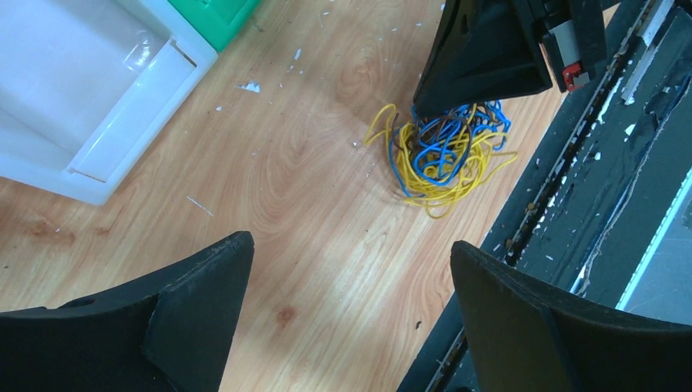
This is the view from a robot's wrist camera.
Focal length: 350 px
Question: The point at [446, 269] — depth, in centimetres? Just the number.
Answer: 29.8

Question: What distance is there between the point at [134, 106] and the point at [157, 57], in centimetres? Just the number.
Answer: 3.2

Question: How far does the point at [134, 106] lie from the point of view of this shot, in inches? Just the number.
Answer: 8.0

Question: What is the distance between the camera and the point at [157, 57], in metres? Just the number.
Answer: 0.202

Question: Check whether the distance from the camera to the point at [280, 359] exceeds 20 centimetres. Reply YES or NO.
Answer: YES

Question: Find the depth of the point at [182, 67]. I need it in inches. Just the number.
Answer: 8.3

